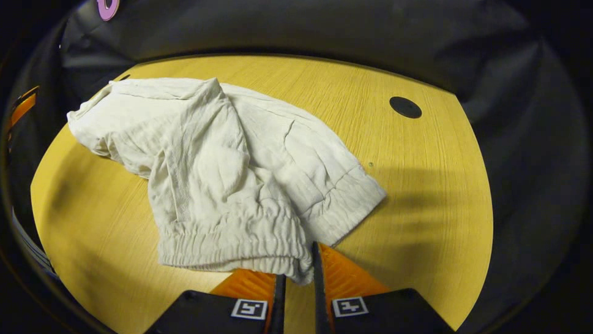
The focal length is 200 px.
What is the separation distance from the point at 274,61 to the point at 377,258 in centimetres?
38.9

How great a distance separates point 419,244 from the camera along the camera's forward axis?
14.5 centimetres

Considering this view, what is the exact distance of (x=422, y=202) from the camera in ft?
0.551

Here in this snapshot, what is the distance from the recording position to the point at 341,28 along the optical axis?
25.2 cm

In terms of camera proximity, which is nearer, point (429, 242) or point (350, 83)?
point (429, 242)

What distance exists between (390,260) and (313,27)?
401 mm

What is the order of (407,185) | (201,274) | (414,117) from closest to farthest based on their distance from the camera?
(201,274)
(407,185)
(414,117)

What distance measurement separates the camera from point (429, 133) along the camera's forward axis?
8.78 inches

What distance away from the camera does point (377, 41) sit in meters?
0.256

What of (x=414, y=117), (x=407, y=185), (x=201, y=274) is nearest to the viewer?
(x=201, y=274)

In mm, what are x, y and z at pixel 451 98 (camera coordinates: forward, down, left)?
(287, -162, -324)

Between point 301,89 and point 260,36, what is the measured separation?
196 mm

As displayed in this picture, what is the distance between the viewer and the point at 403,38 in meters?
0.227

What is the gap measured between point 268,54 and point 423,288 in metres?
0.498

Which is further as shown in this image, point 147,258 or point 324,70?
point 324,70

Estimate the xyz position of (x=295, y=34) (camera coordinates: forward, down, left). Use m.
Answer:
(0.292, -0.285, 0.003)

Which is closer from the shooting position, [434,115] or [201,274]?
[201,274]

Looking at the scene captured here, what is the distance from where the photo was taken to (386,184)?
183mm

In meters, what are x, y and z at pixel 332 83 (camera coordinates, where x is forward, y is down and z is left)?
(0.280, -0.149, -0.057)

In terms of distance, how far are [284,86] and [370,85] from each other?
14.2cm

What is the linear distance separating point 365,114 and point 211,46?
41.2 centimetres

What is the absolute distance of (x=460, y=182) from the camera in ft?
0.580

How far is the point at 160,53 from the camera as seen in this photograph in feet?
1.287
